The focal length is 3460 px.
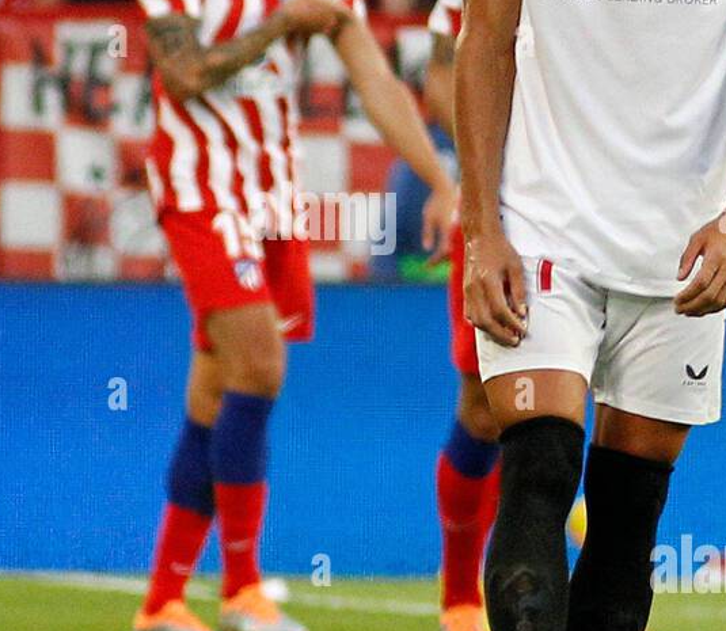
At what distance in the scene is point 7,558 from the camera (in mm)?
12144

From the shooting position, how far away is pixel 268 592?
36.0 ft

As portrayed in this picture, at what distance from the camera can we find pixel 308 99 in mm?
12179

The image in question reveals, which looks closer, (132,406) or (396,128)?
(396,128)

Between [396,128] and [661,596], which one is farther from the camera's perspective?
[661,596]

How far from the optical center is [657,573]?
12264mm

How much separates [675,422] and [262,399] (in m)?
3.96

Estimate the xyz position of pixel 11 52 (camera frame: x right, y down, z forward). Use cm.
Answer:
(-123, -92, 1212)

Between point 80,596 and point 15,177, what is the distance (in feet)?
5.25

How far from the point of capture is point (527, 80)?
19.5ft

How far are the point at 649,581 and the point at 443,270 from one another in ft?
20.4

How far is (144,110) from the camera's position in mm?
12157

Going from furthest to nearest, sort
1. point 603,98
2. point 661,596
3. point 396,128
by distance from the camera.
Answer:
point 661,596, point 396,128, point 603,98

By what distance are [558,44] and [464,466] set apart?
3.78 m

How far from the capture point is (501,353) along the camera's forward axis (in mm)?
5879

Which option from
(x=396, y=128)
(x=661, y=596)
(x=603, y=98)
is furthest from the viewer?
(x=661, y=596)

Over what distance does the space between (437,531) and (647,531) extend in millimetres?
6174

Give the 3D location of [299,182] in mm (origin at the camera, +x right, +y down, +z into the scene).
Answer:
(-195, -406, 10573)

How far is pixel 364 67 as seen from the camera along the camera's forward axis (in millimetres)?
9901

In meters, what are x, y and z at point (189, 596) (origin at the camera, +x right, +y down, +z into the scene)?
(-0.58, 0.94, 11.58)

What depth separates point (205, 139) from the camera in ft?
32.5

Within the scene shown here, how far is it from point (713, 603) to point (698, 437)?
57 cm
